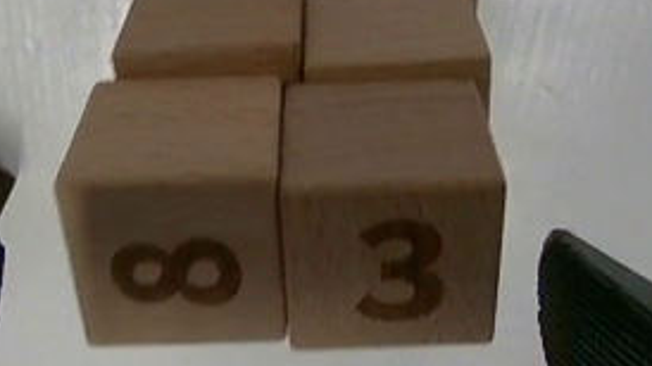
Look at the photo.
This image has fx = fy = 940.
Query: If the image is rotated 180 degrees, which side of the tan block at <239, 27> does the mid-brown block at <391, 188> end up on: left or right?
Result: left
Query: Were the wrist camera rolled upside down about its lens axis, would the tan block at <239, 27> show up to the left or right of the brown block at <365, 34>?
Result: right
